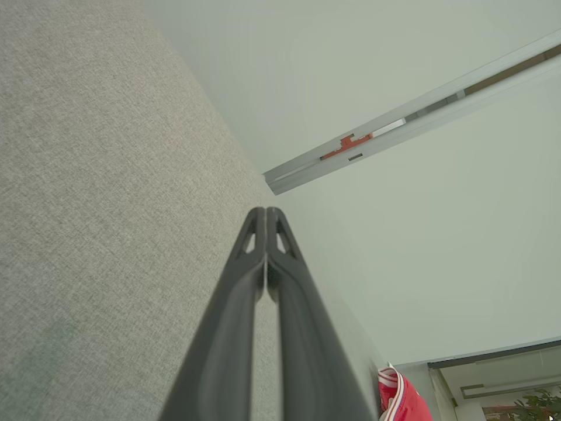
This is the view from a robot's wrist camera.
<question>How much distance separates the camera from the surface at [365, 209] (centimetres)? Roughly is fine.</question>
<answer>83</answer>
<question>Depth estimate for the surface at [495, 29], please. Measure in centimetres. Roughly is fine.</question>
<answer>57</answer>
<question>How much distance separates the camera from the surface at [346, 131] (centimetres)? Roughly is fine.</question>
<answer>71</answer>
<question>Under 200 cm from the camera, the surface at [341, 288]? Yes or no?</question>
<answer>Yes.</answer>
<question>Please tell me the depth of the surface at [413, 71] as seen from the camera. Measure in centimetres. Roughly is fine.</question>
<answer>63</answer>
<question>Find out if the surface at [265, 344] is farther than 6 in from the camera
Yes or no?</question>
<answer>Yes.</answer>
